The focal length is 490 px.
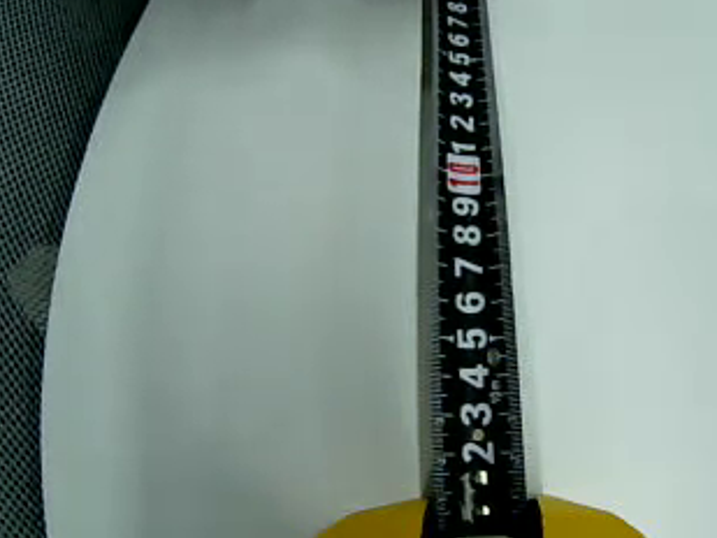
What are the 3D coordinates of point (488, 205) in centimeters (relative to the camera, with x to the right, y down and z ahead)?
(3.6, -1.8, 13.4)

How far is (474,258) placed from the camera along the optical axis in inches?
5.01

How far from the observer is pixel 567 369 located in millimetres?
127

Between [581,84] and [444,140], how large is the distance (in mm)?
61

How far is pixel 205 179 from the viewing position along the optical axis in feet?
0.58

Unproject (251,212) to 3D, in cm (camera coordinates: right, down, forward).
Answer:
(-3.7, -1.9, 16.7)

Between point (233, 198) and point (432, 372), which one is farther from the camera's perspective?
point (233, 198)

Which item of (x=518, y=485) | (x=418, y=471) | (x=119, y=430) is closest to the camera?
(x=518, y=485)

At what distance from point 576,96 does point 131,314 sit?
17.8cm

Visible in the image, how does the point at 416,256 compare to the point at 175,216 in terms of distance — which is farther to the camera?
the point at 175,216

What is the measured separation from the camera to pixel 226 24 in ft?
0.68

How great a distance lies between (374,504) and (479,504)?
3.7cm

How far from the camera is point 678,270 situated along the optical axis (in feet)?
0.41

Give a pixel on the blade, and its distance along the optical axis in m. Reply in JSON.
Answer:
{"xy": [469, 249], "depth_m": 0.128}

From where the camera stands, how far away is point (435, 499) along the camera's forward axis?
0.347 feet

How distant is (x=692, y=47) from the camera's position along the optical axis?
0.15 m

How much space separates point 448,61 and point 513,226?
0.06 metres

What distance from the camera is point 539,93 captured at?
0.16m
